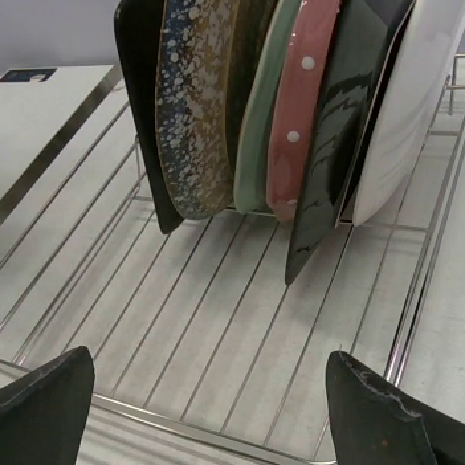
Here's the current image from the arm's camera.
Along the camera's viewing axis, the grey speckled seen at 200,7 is 25 cm out.
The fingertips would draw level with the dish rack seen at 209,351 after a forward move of 14 cm.
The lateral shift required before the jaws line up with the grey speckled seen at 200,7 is 1 cm left.
